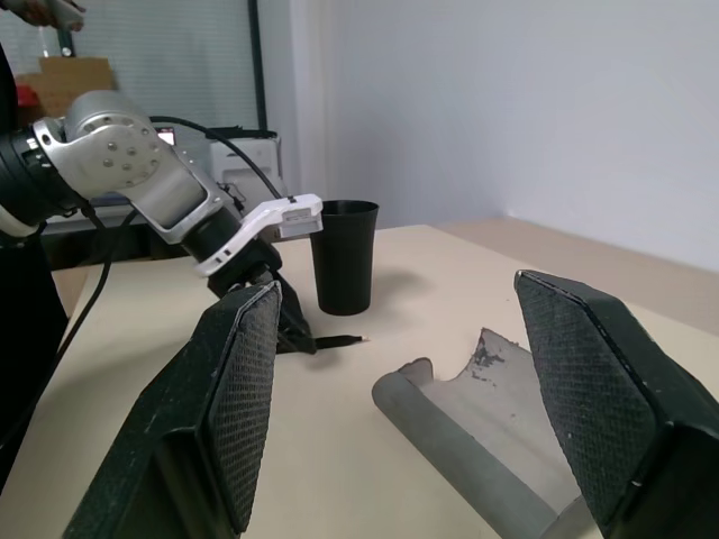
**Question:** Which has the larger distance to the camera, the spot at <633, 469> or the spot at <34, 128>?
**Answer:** spot at <34, 128>

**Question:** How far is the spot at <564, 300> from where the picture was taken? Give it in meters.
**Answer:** 0.080

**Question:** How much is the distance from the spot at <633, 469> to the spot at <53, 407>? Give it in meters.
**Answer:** 0.411

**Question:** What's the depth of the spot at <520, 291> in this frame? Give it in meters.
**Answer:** 0.102

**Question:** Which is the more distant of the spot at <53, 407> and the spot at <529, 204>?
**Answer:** spot at <529, 204>

